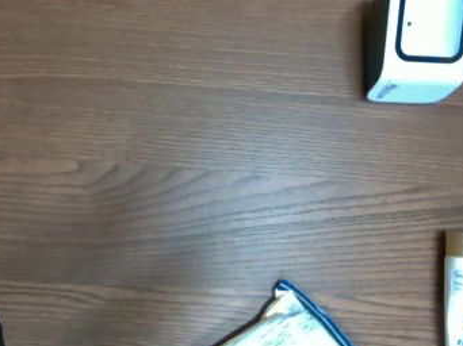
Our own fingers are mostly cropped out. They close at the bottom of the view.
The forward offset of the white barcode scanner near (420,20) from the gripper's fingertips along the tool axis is 37.1 centimetres.
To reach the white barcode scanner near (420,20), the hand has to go right.
